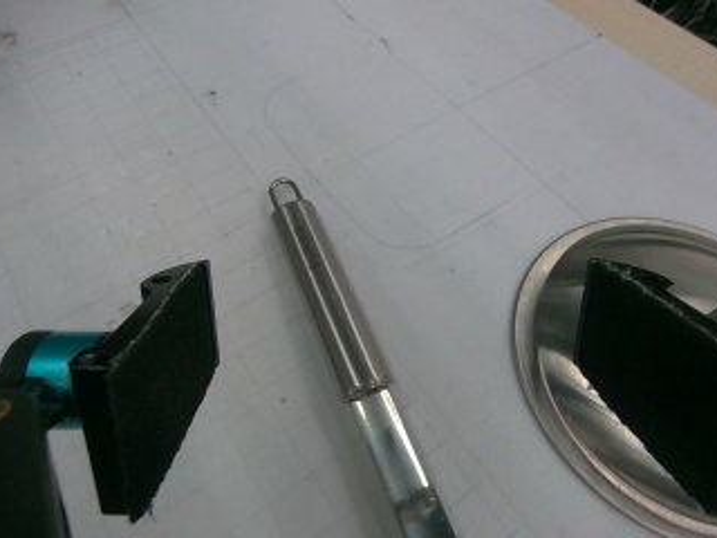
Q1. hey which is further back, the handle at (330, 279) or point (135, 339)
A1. The handle at (330, 279).

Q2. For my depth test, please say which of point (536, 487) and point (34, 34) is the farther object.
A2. Point (34, 34).

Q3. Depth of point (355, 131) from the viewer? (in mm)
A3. 279 mm.

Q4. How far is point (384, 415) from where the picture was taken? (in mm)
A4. 185 mm.

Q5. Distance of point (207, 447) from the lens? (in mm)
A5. 187 mm.

